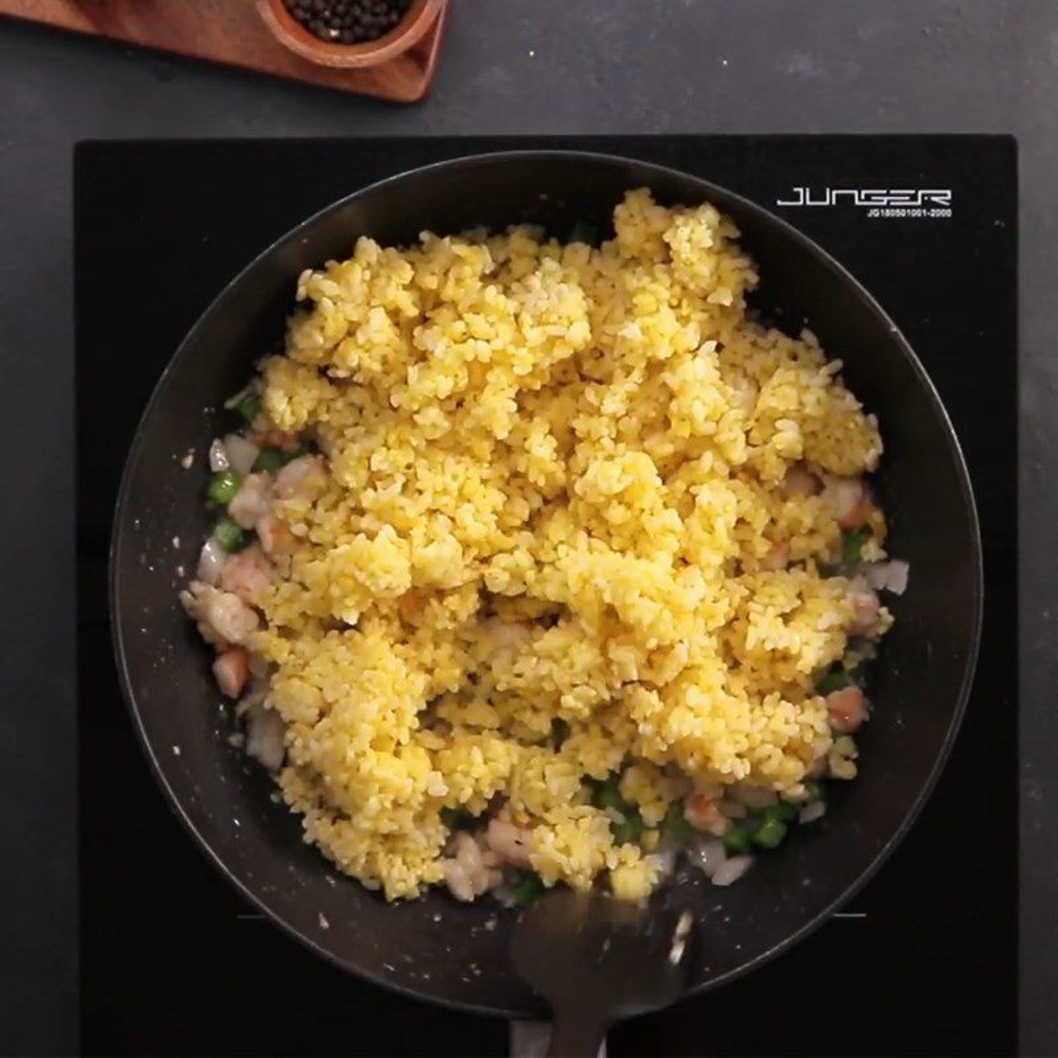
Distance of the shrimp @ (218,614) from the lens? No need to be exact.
702 mm.
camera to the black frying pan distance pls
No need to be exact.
708 mm.
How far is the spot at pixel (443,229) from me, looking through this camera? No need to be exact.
705 mm.
